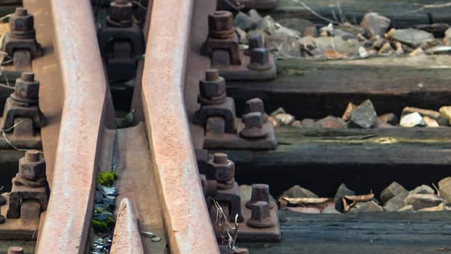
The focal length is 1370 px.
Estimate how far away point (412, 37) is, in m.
4.703
